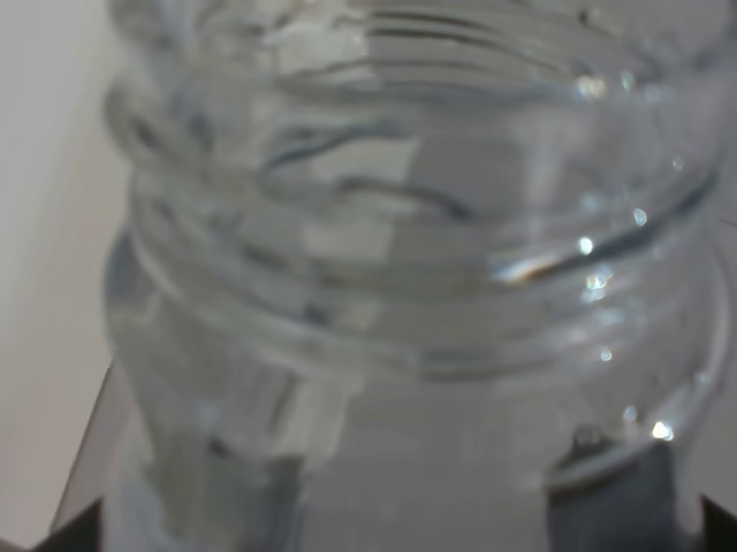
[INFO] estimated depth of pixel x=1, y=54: 23.0 centimetres
